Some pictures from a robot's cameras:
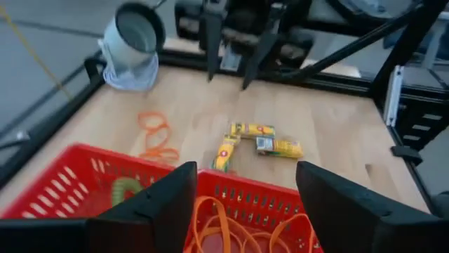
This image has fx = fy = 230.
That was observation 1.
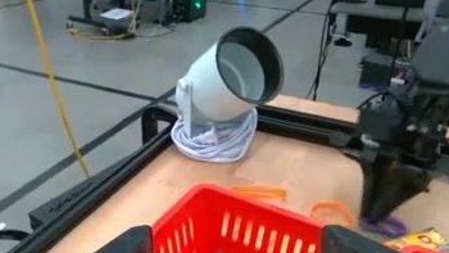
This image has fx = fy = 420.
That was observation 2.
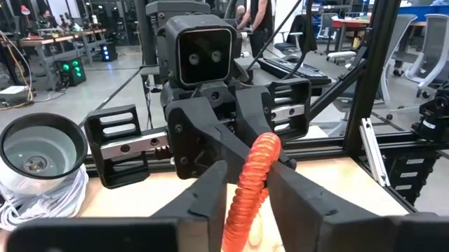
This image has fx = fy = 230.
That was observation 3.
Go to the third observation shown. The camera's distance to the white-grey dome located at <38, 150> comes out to 380 mm.
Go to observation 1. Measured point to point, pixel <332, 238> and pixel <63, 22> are 3623 mm apart.
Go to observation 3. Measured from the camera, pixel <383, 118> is 2584 mm away.
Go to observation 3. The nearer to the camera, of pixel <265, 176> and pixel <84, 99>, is pixel <265, 176>.
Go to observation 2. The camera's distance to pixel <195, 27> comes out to 4785 mm.
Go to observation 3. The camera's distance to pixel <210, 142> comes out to 147 mm.
